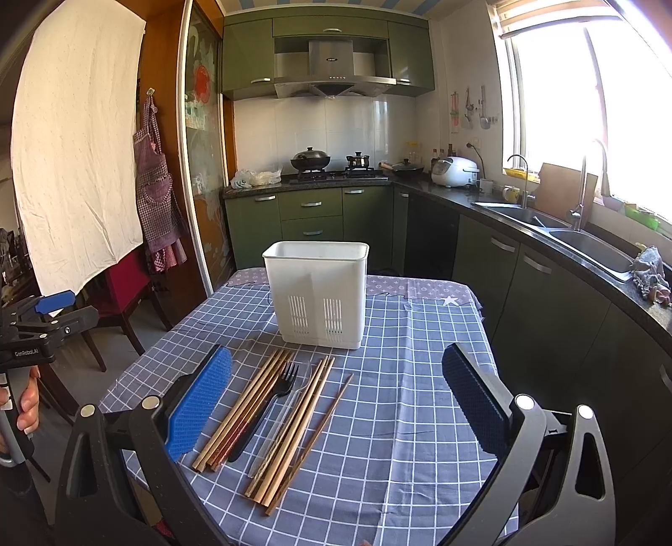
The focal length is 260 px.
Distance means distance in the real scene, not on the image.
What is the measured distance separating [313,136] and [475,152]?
136.9 cm

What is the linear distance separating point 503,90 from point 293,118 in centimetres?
171.6

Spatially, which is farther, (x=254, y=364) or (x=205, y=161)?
(x=205, y=161)

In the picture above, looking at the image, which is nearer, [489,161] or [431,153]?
[489,161]

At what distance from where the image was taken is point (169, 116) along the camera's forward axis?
37.42 inches

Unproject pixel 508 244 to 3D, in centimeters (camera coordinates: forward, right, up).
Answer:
(75.8, 61.7, 11.5)

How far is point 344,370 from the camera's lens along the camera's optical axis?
0.357 metres

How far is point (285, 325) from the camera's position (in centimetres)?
39.8

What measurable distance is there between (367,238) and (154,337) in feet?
5.753

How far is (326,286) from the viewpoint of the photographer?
34.6cm

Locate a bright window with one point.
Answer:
(588,105)

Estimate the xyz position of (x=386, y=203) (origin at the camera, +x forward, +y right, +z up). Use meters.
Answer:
(1.881, 0.399, 0.563)

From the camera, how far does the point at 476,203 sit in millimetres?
1026

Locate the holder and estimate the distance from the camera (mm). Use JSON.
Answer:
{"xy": [319, 290], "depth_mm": 351}

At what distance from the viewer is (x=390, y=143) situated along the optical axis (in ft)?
7.108

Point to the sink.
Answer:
(588, 244)

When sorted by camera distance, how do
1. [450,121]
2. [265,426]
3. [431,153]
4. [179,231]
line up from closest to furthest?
[265,426] < [179,231] < [450,121] < [431,153]

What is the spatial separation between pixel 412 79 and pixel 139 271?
2411mm

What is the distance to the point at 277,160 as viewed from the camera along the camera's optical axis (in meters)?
2.102

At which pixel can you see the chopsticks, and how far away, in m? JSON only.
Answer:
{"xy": [252, 403], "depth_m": 0.300}

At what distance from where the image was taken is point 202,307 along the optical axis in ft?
1.721
